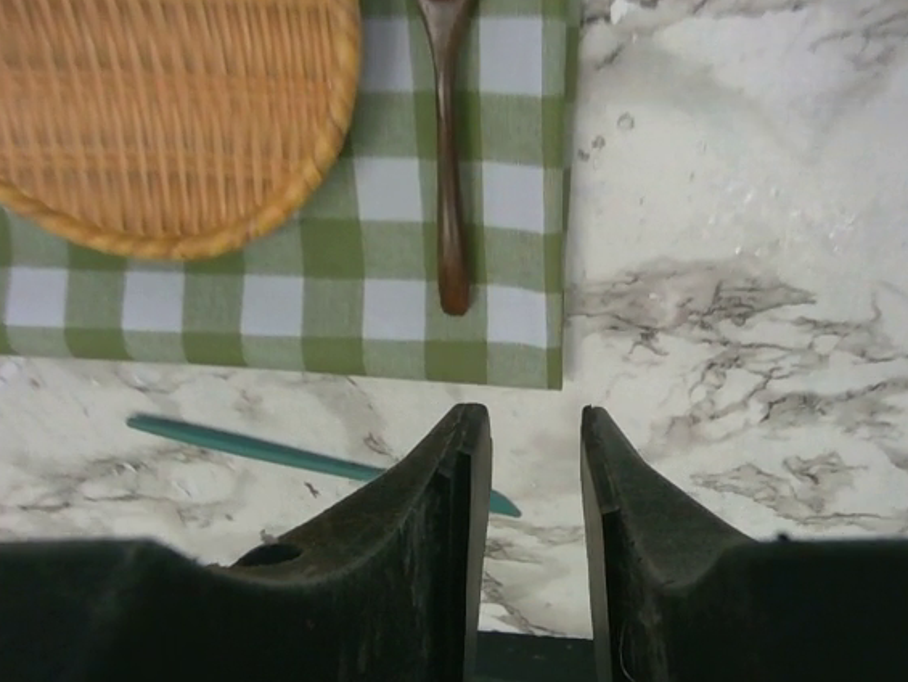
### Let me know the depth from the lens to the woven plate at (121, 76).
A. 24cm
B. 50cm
A

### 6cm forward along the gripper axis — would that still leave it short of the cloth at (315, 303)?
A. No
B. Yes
B

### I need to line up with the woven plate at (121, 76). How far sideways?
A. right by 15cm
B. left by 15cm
B

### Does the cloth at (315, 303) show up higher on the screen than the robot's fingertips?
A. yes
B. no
A

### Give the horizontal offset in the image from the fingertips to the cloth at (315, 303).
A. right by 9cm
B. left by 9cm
B

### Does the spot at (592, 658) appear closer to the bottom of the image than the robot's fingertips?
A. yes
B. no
A

